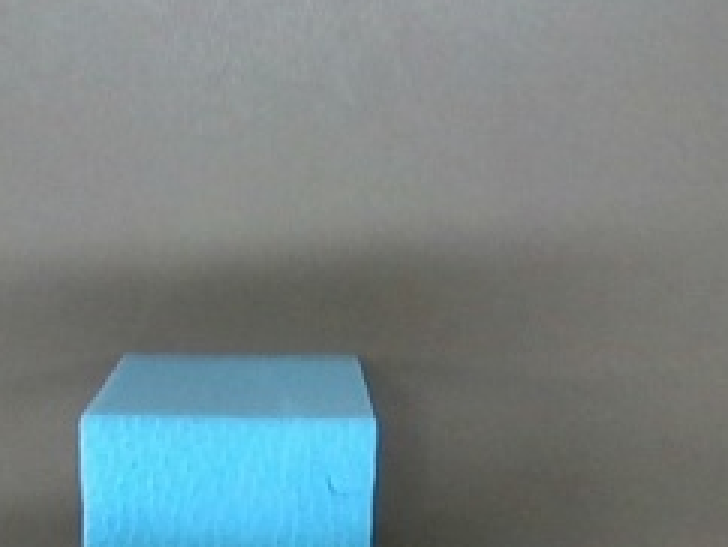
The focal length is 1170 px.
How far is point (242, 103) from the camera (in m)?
0.276
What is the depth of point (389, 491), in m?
0.288
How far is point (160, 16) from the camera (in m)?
0.274
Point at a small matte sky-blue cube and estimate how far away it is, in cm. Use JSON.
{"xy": [227, 464], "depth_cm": 20.2}
